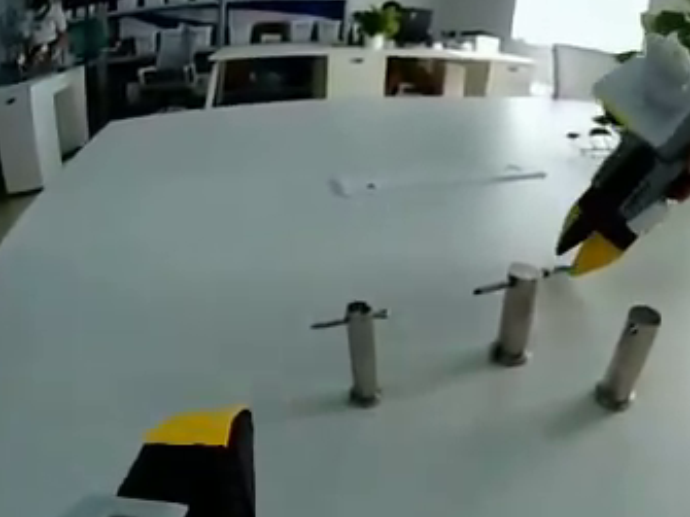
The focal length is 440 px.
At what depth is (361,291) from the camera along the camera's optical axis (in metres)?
0.34

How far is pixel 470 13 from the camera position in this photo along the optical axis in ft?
14.96

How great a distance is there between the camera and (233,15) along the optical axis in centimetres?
447.3

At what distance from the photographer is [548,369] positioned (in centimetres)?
24.8

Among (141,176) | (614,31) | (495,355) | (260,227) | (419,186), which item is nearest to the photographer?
(495,355)

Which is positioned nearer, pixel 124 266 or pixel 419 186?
pixel 124 266

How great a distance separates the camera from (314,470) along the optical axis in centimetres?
20.2

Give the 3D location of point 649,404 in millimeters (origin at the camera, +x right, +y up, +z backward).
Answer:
(177, -95, -207)

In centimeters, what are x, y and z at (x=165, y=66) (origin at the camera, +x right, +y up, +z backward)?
(-216.8, 202.4, -432.7)

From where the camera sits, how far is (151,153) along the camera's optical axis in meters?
0.67

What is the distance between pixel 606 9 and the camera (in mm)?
2579

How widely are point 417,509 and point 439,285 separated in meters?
0.19

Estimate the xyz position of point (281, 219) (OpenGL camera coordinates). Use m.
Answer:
(-0.066, 0.039, -0.446)

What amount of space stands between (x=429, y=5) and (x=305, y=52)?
311.5cm

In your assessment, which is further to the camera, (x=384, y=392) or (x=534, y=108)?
(x=534, y=108)

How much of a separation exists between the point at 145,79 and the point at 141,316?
15.381 feet

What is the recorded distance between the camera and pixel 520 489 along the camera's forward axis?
0.18 meters

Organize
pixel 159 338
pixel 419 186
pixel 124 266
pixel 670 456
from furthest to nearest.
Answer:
pixel 419 186 → pixel 124 266 → pixel 159 338 → pixel 670 456

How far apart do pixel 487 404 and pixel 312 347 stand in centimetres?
11.6

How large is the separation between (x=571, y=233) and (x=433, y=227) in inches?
5.50

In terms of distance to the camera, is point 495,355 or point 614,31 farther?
point 614,31

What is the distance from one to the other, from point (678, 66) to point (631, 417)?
22.1 centimetres

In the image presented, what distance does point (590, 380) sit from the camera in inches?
9.27
